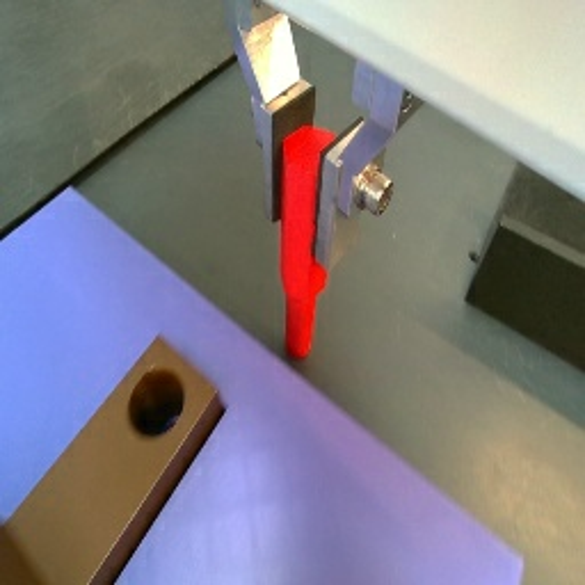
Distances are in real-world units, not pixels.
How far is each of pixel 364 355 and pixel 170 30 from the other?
27.9 centimetres

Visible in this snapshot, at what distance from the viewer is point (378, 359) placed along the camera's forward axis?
20.0cm

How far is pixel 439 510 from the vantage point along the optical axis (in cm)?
11.2

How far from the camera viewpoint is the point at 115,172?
11.10 inches

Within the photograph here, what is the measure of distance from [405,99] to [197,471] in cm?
10.5

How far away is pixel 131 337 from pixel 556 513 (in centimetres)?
19.6

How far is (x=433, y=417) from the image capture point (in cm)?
18.4

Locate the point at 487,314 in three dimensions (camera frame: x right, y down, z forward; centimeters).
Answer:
(12.2, 0.9, 21.4)

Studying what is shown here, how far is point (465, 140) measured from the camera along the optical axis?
30.1 cm

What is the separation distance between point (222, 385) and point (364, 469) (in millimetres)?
55

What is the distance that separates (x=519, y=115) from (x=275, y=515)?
0.329 ft

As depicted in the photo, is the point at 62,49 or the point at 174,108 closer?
the point at 62,49

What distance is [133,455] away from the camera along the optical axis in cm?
11.1

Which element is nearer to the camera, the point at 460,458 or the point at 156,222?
the point at 460,458

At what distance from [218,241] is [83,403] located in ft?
0.43

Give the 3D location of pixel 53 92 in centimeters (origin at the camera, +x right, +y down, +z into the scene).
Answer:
(-17.1, -11.2, 26.2)

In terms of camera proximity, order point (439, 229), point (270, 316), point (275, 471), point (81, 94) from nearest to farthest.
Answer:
1. point (275, 471)
2. point (270, 316)
3. point (439, 229)
4. point (81, 94)

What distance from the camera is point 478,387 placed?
0.19 meters

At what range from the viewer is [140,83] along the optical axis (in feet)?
0.99

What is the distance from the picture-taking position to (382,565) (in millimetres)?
105

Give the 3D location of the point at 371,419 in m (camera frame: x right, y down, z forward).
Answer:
(0.044, 0.048, 0.183)

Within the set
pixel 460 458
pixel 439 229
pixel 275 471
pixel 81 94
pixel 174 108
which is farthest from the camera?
pixel 174 108

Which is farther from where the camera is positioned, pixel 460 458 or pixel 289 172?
pixel 460 458
